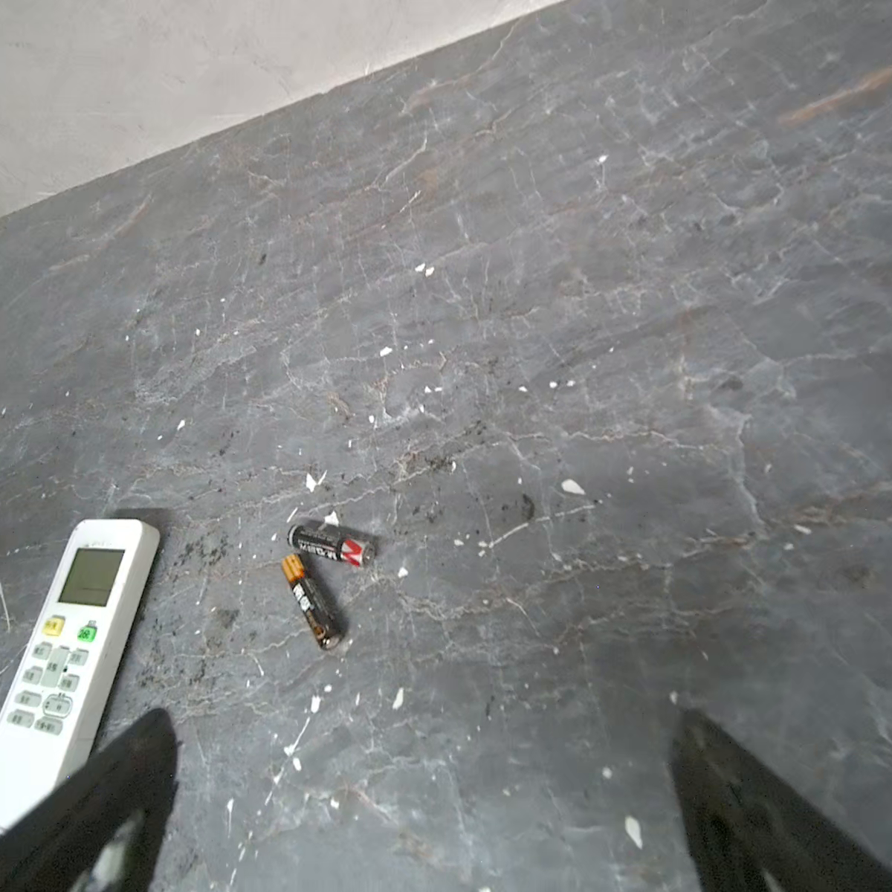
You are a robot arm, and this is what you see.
1. what sideways move puts the gripper in line with the red-ended battery at <326, 543>? In mm, please. Roughly is fine. Digits only. Use signs: + is right.
-43
2. Depth reading at the red-ended battery at <326, 543>? In mm, please. Roughly is fine. Digits only.
221
